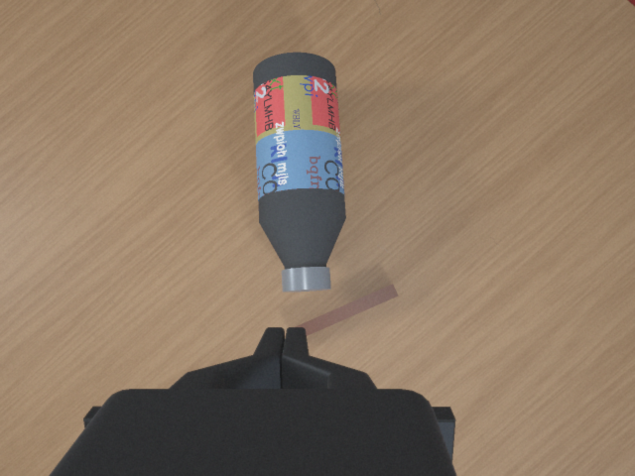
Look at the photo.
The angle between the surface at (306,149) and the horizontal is 17 deg.
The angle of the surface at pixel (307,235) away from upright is 60 deg.
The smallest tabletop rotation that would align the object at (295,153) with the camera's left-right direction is 87 deg.
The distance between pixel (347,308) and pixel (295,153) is 104 millimetres.
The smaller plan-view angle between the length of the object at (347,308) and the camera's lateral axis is 23 deg.
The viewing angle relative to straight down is 11 deg.
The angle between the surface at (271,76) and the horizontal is 24 deg.
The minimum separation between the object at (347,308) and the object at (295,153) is 15 millimetres.
